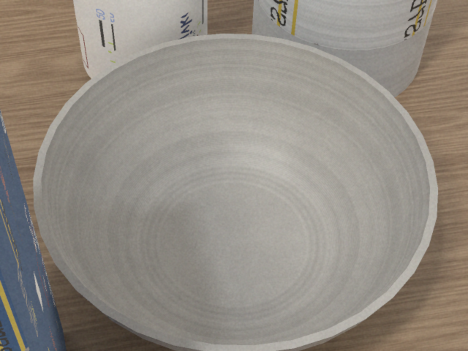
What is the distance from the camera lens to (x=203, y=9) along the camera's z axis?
388mm

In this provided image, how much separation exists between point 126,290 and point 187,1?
13.1 cm

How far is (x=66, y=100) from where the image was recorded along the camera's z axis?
40.9 cm

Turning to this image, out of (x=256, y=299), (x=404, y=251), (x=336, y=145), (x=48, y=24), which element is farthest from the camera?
(x=48, y=24)

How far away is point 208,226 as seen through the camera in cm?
36.0

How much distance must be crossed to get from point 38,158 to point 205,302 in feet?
0.29

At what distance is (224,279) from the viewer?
1.127 feet

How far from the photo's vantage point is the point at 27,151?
38.8cm

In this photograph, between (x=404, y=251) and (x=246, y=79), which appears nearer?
(x=404, y=251)

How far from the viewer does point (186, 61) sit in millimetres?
366

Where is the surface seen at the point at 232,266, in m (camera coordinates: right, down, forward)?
(-0.001, 0.038, 0.348)

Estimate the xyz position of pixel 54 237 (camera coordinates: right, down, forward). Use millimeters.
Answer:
(-65, 22, 302)

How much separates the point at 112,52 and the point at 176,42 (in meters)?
0.04

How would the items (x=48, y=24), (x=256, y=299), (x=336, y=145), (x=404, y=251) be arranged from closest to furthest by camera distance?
(x=404, y=251) → (x=256, y=299) → (x=336, y=145) → (x=48, y=24)

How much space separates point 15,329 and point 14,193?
5.9cm

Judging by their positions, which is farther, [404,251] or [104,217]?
[104,217]

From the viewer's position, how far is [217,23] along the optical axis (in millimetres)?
446

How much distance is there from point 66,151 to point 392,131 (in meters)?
0.13

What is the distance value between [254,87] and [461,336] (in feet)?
0.45

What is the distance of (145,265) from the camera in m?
0.34

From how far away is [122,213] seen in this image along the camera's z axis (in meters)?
0.35

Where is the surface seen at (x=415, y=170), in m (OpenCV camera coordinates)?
(0.072, -0.002, 0.329)
